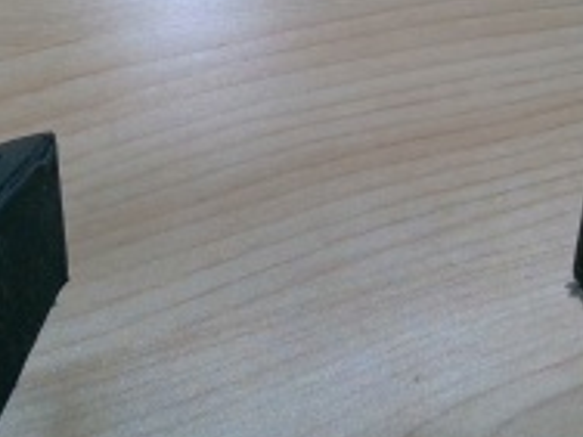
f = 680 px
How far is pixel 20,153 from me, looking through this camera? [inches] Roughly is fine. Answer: 3 inches.
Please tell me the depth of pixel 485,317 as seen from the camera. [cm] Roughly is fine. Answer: 14 centimeters.
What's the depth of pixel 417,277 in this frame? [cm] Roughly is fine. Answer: 14 centimeters.
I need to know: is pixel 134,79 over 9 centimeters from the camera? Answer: Yes.
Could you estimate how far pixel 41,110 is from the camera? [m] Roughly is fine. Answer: 0.15 meters.
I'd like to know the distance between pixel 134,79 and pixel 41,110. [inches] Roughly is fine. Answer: 1 inch.
